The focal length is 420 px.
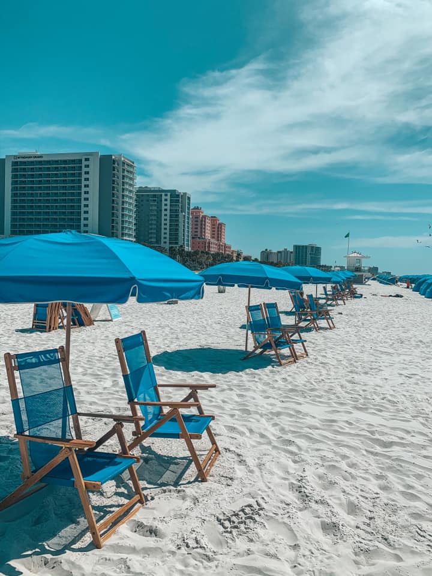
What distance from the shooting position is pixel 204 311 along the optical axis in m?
15.2

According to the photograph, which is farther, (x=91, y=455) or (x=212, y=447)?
(x=212, y=447)

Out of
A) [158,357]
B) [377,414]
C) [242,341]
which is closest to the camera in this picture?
[377,414]

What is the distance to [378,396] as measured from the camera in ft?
18.6

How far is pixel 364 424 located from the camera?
4.60 meters

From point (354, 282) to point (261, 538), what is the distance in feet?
169

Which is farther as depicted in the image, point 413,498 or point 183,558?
point 413,498

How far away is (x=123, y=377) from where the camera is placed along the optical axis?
336 cm

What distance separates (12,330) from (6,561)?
836cm

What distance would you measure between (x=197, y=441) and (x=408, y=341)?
307 inches

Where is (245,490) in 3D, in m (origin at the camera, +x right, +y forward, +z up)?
(0.22, 3.16, -1.52)

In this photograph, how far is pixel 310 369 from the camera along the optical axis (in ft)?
23.2

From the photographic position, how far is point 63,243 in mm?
3256

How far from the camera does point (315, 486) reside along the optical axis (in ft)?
10.6

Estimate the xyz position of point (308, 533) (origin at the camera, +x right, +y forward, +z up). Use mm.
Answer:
(586, 2678, -1560)

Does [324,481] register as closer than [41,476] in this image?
No

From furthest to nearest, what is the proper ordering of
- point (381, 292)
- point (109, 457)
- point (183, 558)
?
point (381, 292), point (109, 457), point (183, 558)

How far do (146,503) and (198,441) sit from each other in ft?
3.64

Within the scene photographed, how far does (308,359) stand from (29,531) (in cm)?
598

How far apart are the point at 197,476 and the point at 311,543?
1.09m

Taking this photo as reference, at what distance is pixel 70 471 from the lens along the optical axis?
8.82ft

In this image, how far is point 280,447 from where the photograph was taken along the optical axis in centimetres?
394

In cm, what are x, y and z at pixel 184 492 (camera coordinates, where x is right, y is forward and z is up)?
(-23, 310, -151)
